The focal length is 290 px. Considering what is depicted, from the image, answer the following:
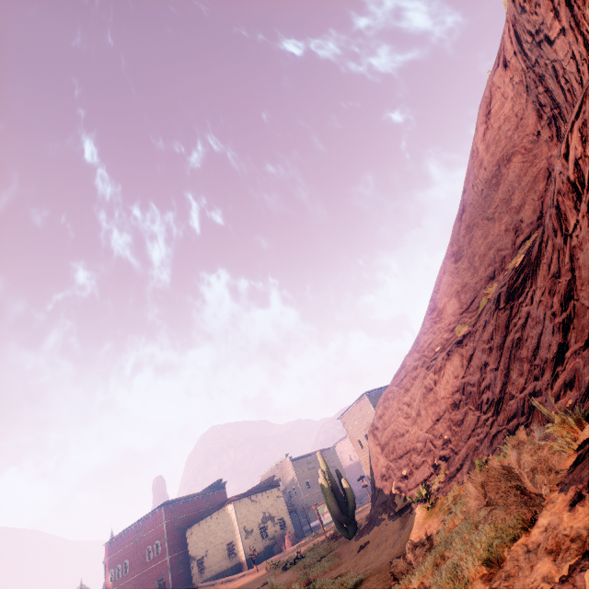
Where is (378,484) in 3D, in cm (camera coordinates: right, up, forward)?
(409, -923, 1430)

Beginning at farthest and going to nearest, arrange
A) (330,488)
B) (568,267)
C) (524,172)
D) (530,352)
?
(330,488) > (524,172) > (530,352) > (568,267)

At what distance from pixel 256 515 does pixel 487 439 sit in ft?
139

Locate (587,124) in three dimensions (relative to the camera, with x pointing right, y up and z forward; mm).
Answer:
(4137, 2396, 4156)

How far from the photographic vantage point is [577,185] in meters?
4.63

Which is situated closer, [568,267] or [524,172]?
[568,267]

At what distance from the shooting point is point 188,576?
39531 mm

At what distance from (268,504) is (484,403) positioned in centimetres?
4398

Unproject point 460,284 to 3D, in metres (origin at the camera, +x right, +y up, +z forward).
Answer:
(8.21, 0.48, 14.55)

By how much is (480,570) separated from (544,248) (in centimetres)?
637

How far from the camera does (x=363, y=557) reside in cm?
984

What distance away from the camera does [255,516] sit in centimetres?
3950

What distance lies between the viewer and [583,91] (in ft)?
14.9

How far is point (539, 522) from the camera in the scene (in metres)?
2.58

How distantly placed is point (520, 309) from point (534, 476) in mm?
5564

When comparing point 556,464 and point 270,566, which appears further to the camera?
point 270,566

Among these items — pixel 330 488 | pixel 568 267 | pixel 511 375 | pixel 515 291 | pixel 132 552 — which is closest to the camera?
pixel 568 267

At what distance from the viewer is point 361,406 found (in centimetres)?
4069

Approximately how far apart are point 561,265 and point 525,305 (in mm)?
1984

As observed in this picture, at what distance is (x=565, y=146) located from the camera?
15.9ft

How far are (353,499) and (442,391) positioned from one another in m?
7.50

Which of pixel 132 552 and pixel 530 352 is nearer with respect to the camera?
pixel 530 352

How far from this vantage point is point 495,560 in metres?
2.60
